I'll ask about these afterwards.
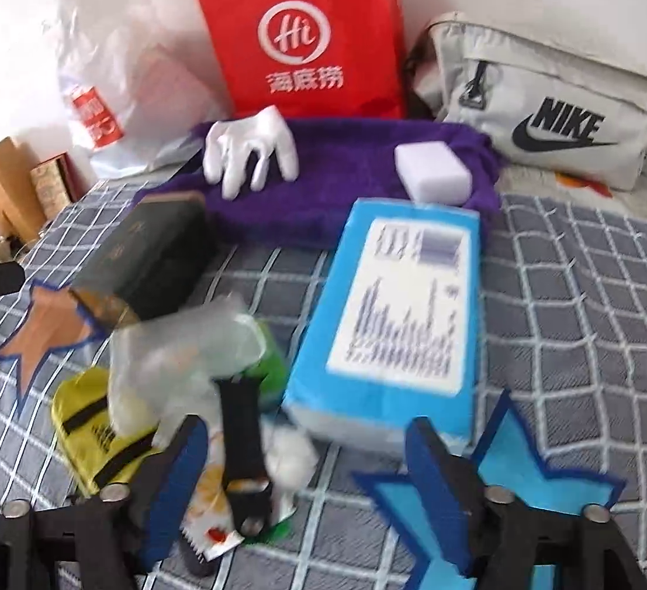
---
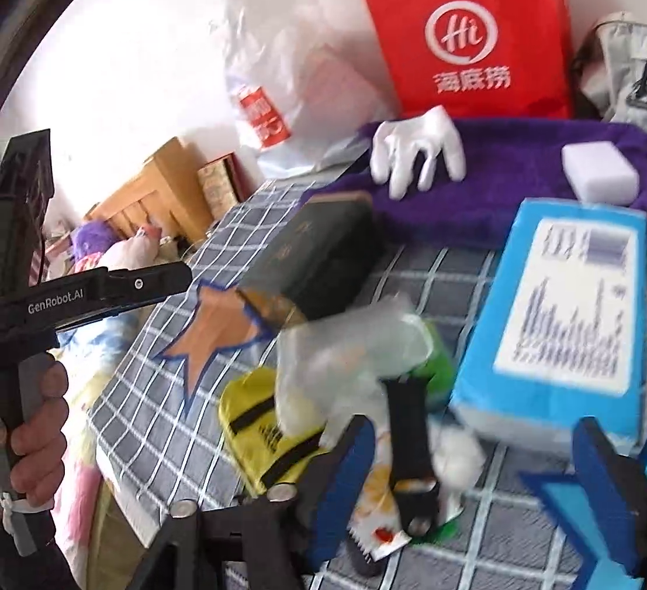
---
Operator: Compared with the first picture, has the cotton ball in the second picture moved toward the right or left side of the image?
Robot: Right
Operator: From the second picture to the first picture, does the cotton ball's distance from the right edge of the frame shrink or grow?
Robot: Grow
